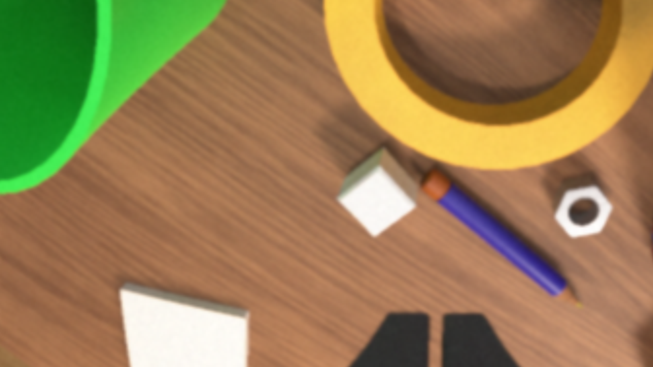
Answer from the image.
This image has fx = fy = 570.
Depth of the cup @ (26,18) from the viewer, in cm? 16.5 cm
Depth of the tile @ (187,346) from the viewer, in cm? 26.4 cm
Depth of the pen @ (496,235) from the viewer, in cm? 20.8 cm
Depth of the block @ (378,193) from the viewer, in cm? 19.7 cm
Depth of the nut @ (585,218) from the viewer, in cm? 20.3 cm
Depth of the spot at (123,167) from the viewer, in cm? 23.5 cm
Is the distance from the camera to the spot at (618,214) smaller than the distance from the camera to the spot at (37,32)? no
